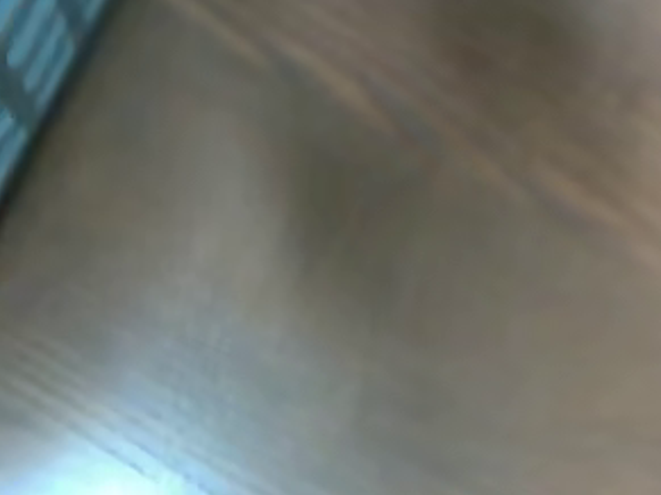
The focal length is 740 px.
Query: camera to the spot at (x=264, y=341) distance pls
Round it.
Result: 32 cm.
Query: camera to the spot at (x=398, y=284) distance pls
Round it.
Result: 33 cm.
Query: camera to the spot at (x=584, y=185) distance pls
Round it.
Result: 35 cm.
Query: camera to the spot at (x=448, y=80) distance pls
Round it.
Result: 35 cm.
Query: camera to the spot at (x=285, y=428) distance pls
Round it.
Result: 32 cm.
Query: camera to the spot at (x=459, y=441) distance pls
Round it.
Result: 32 cm.
